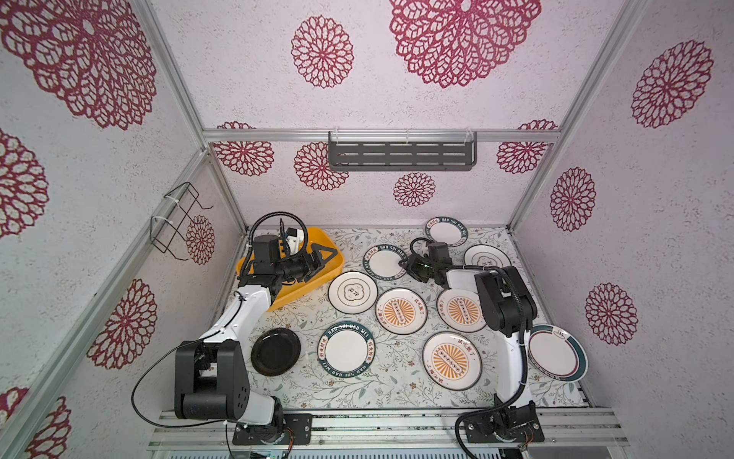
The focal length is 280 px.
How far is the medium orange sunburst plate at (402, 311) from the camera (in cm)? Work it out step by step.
Opposite edges: (384, 293), (420, 329)
Real size ≈ 17.5 cm
Size in the image = √((420 - 384)² + (329 - 293)²) = 51 px
Depth = focal length × real size / size in the image = 280 × 17.5 / 51 = 96.1 cm
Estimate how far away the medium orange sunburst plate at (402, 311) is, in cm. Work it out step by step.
Opposite edges: (385, 328), (419, 294)
Real size ≈ 17.3 cm
Size in the image = √((419 - 385)² + (328 - 294)²) = 48 px
Depth = focal length × real size / size in the image = 280 × 17.3 / 48 = 100.9 cm
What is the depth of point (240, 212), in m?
1.222
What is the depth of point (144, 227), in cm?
72.0
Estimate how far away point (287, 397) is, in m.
0.809
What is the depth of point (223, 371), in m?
0.435
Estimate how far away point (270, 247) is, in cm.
67.9
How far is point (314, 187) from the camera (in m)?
1.136
